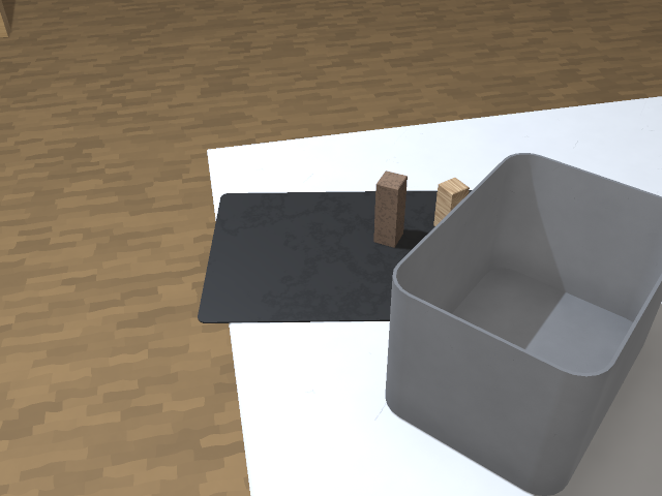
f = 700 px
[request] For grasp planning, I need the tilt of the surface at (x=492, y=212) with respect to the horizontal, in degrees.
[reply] 90
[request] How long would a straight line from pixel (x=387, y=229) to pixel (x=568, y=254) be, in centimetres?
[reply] 17.8
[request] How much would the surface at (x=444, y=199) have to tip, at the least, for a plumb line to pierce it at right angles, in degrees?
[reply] 90
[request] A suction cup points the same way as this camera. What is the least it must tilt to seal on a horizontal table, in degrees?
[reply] 50
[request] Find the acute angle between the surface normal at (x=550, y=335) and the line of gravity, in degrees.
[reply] 0
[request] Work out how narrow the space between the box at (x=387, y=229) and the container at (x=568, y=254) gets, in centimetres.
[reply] 9.3
